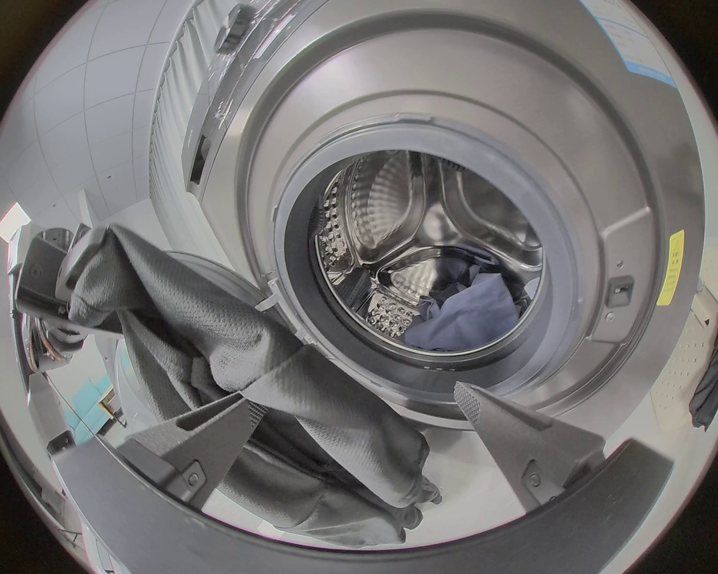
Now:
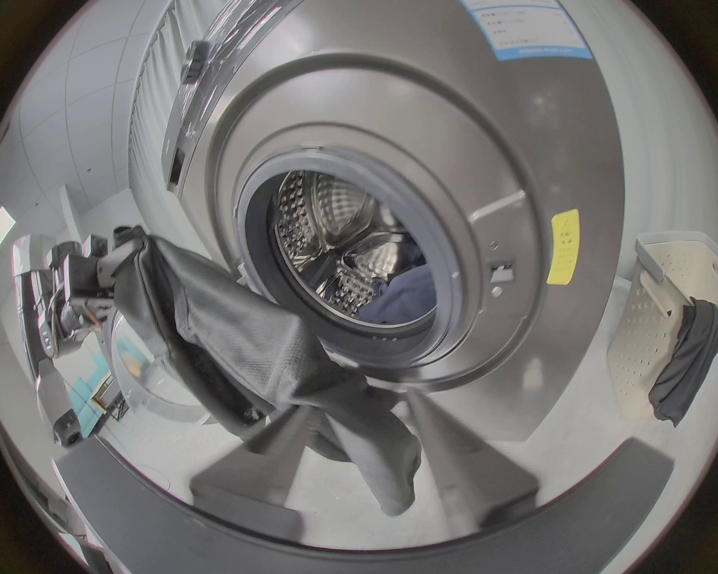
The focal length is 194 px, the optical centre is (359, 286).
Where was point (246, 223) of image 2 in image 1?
[288, 227]
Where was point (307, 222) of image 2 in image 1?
[340, 234]
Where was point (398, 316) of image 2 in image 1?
[453, 342]
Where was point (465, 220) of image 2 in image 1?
[598, 233]
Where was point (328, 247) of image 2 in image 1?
[361, 262]
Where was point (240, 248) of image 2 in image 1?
[274, 259]
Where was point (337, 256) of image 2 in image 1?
[371, 272]
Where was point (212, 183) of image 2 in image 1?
[244, 178]
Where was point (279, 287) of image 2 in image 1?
[316, 307]
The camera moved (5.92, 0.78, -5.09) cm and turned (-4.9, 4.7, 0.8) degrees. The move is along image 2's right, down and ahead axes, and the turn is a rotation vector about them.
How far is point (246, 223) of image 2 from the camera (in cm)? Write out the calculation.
Match in image 1: (288, 227)
Lens distortion: too large to triangulate
Estimated depth ≈ 23.8 cm
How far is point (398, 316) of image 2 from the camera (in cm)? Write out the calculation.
Match in image 1: (453, 342)
Lens distortion: too large to triangulate
Estimated depth ≈ 38.2 cm
